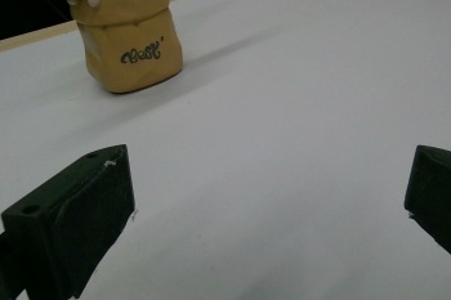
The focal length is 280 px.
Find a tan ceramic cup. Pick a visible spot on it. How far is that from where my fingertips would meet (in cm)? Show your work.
Where the fingertips would meet: pixel (275, 159), depth ~ 11.2 cm
Tan ceramic cup: pixel (130, 41), depth ~ 21.7 cm
Ahead = object depth - fingertip depth = 21.7 - 11.2 = 10.5 cm
Right of the fingertips ~ -10.3 cm
Down from the fingertips ~ -9.0 cm
Straight-line distance = sqrt(ahead**2 + right**2 + down**2) = sqrt(10.5**2 + (-10.3)**2 + (-9.0)**2) = 17.2 cm
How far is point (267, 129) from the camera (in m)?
0.206
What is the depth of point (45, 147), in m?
0.204
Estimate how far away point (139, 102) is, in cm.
23.7
